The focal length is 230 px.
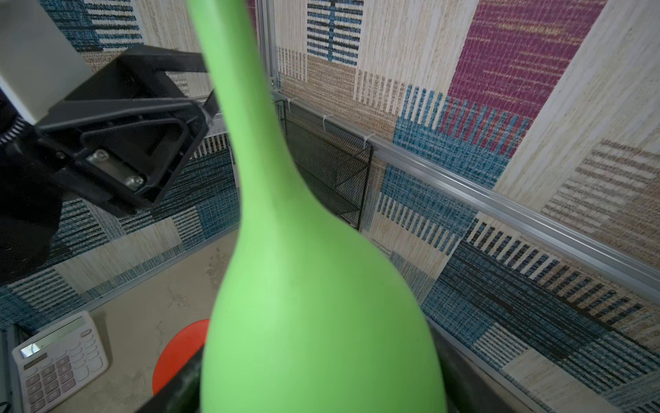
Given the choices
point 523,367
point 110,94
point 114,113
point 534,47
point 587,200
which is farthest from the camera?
point 523,367

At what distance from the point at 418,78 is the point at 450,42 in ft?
0.225

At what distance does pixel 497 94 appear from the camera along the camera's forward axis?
0.360 m

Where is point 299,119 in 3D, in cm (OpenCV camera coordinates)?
(-7.6, -22.3, 66.1)

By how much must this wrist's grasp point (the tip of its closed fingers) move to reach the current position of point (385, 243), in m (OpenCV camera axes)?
(0.172, 0.058, 0.579)

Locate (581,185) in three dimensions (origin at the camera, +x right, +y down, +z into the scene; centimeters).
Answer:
(37.3, -2.5, 34.0)

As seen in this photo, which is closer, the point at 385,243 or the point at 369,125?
the point at 369,125

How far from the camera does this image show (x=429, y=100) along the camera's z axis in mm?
433

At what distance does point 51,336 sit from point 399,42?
0.907 metres

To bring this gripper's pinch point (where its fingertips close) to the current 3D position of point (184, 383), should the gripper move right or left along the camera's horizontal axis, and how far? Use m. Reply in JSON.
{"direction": "left", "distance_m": 0.043}

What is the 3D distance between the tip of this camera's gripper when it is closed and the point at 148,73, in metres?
0.193

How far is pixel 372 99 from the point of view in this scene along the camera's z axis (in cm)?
51.4

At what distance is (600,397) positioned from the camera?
0.438 m

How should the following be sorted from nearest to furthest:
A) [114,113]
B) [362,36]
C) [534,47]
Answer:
[114,113], [534,47], [362,36]

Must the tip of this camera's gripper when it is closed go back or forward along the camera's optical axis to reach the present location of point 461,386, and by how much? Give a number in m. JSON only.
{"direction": "back", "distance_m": 0.021}

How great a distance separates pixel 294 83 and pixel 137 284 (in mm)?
679

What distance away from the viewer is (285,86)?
0.694m

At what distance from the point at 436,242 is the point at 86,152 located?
59.4cm

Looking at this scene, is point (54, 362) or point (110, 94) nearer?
point (110, 94)

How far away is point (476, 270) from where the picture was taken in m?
0.515

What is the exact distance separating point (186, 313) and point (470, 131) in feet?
2.423

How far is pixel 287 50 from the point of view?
2.054 feet

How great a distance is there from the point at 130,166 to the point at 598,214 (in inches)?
22.07

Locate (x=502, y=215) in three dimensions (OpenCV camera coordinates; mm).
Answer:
(288, 18, 380)

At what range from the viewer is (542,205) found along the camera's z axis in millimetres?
383

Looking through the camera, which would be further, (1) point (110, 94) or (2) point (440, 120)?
(2) point (440, 120)

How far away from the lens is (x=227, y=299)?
0.065 metres
